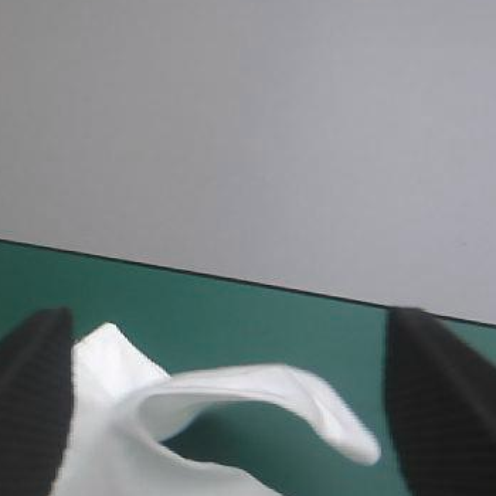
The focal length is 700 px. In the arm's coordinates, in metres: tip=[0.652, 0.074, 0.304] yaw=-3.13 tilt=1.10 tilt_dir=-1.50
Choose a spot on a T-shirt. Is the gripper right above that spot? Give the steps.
T-shirt: at (160, 476)
Going straight down, the gripper lands: below the image
Offset right in the image ≈ -0.045 m
Offset up in the image ≈ 0.050 m
Image right, in the arm's axes = (cos(yaw), sin(yaw)) = (cos(-3.13), sin(-3.13)) = (-1.000, -0.012)
Image up, in the arm's axes = (-sin(yaw), cos(yaw)) = (0.012, -1.000)
Move = offset right * image right + offset up * image up = -0.045 * (-1.000, -0.012) + 0.050 * (0.012, -1.000) = (0.046, -0.049) m
Target = tip + move = (0.652, 0.074) + (0.046, -0.049) = (0.698, 0.025) m
Distance to move = sqrt(0.046^2 + (-0.049)^2) = 0.067 m
Lined up (within 0.02 m)? 0.067 >= 0.02, so no
